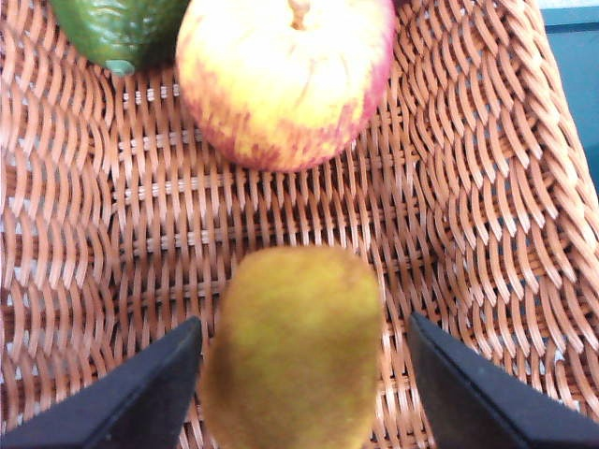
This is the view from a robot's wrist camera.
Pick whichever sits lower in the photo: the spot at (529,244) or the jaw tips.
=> the jaw tips
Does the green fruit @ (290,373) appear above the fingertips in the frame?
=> no
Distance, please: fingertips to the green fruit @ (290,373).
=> 1.4 cm
